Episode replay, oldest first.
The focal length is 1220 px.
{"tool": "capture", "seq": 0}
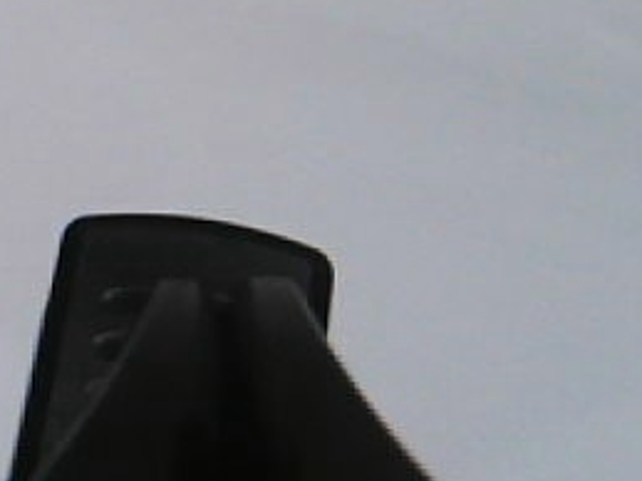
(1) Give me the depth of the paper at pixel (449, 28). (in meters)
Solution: approximately 0.223 meters
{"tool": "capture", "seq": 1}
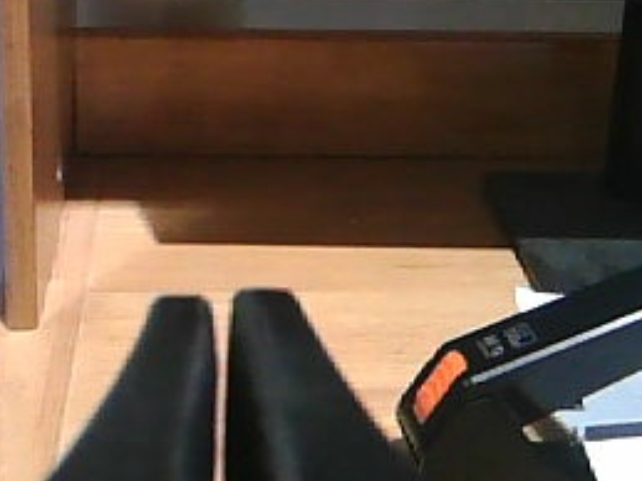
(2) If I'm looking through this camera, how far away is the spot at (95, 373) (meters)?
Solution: approximately 0.532 meters
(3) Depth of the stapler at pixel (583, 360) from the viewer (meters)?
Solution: approximately 0.488 meters
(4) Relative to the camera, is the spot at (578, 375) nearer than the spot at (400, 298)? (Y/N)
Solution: Y
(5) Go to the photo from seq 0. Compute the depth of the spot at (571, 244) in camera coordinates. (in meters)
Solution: approximately 0.211 meters
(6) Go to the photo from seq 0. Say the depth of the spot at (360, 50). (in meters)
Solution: approximately 0.220 meters
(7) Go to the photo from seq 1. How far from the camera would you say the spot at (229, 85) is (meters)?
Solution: approximately 0.775 meters
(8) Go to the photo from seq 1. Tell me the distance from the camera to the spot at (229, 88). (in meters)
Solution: approximately 0.776 meters
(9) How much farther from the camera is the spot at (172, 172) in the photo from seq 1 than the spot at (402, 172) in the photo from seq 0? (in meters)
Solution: 0.539 meters
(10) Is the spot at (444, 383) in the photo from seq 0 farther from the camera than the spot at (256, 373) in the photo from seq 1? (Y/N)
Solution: Y
